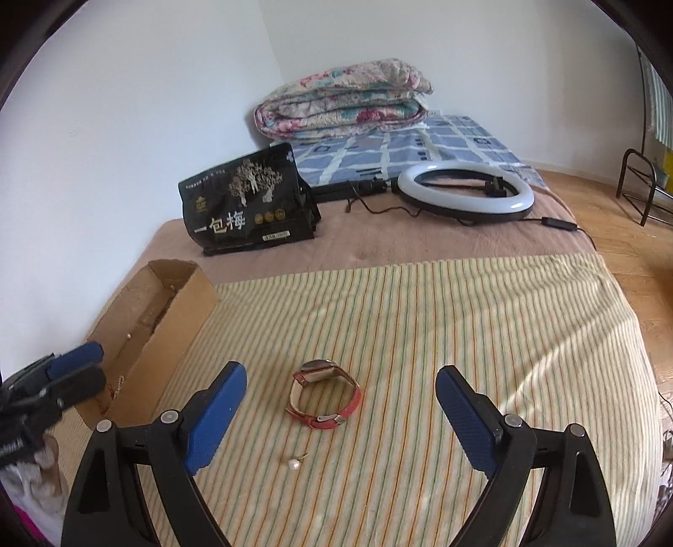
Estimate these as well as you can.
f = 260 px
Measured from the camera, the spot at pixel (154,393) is 23.0 cm away.
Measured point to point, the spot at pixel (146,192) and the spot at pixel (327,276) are 64.0 cm apart.
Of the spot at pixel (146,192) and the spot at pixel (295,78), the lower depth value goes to the spot at pixel (146,192).
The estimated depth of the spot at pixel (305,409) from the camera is 20.7 cm.
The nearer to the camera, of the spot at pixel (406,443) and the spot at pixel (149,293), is the spot at pixel (406,443).
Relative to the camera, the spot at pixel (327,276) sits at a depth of 31.7 cm.
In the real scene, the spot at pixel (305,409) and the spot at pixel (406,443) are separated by 9.0 cm, point to point.
